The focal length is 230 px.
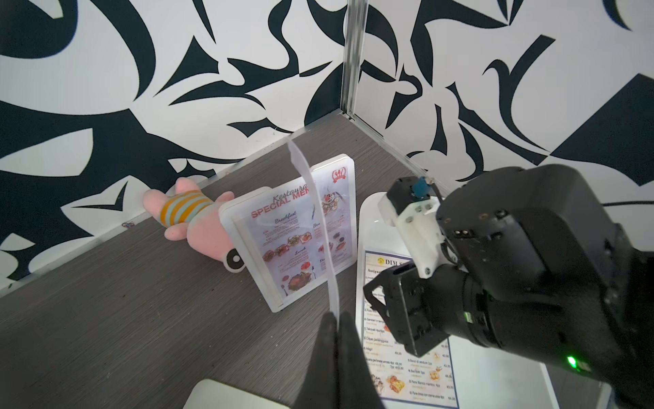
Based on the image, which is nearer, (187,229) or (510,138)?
(187,229)

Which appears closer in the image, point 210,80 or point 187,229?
point 187,229

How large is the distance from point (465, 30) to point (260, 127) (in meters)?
0.46

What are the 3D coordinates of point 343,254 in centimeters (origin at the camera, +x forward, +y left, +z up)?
(39.5, -1.8, -9.4)

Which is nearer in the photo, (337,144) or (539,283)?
(539,283)

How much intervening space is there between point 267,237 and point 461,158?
467 mm

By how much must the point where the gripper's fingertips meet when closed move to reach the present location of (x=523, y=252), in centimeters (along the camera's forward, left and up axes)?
(2.1, -9.6, 2.4)

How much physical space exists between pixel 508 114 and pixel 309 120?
0.47 m

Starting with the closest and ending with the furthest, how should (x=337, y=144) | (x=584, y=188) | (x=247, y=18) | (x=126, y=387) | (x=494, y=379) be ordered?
(x=584, y=188) → (x=126, y=387) → (x=494, y=379) → (x=247, y=18) → (x=337, y=144)

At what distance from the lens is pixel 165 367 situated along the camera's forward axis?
0.33m

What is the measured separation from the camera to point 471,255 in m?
0.13

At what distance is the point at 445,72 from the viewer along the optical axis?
462 millimetres

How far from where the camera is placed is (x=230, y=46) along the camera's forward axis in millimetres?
418

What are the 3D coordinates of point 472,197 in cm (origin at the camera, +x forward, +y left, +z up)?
(14.1, -8.6, -0.1)

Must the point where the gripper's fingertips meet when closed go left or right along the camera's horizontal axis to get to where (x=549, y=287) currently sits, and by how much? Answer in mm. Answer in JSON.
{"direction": "right", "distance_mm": 113}

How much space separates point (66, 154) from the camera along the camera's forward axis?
353 mm

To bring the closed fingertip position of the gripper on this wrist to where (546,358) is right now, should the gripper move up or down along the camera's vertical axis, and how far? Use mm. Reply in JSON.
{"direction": "down", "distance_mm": 40}

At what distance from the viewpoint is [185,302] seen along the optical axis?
37.8cm

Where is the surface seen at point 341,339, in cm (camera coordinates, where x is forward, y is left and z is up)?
(7.7, -0.3, -4.5)

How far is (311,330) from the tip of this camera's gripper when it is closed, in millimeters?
312

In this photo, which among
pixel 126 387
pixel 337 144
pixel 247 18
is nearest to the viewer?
pixel 126 387

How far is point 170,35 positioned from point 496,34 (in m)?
0.52

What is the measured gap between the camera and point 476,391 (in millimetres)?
335

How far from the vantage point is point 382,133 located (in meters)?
0.68

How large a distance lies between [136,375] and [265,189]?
0.33m

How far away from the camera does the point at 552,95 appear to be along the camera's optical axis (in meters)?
0.36

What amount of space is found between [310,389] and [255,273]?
0.27 m
